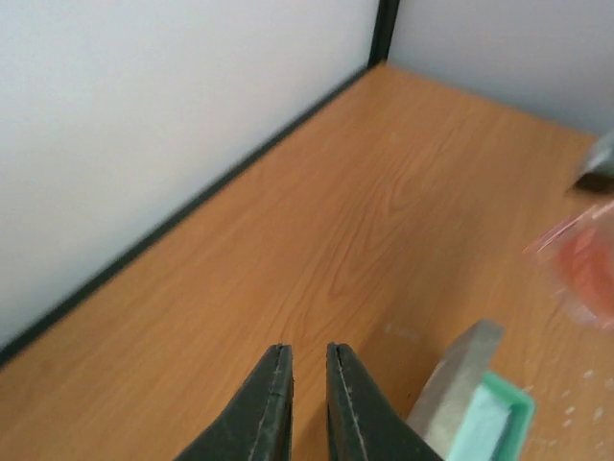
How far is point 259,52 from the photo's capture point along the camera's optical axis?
0.466 meters

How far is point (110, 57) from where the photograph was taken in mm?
310

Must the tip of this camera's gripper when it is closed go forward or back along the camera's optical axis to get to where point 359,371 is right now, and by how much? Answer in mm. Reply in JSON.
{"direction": "back", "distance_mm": 18}

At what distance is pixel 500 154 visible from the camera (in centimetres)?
54.9

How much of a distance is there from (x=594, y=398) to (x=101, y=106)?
0.502m

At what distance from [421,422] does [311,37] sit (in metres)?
0.513

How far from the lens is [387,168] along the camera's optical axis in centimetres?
51.6

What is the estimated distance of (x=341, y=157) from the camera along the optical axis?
1.730 ft

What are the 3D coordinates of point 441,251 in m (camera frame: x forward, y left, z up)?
(0.427, -0.157, -0.022)

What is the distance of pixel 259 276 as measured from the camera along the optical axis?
39.4 cm

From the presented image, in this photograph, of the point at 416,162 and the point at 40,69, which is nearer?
the point at 40,69

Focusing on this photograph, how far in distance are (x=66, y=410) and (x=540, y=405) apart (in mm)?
399

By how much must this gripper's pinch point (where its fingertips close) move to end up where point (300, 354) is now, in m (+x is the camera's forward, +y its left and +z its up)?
(0.247, 0.004, -0.077)

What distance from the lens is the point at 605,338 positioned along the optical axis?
14.39 inches

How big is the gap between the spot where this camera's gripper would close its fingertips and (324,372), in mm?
254

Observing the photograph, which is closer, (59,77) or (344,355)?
(344,355)

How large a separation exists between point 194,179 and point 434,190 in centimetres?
30.9

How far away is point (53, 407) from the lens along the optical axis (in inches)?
11.92

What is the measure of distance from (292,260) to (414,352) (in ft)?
0.506

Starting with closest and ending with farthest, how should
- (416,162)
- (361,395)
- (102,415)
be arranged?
1. (361,395)
2. (102,415)
3. (416,162)

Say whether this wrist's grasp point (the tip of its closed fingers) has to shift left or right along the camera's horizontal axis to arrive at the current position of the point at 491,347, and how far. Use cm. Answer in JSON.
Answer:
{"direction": "right", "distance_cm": 13.4}

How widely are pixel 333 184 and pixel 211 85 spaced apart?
18.9 cm

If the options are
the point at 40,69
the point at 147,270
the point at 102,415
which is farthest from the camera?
the point at 147,270

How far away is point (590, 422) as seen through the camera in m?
0.315

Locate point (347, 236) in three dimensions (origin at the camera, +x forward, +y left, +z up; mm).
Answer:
(434, -51, -6)

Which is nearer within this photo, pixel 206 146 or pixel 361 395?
pixel 361 395

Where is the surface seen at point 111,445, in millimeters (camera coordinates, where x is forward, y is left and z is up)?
(288, 149, -165)
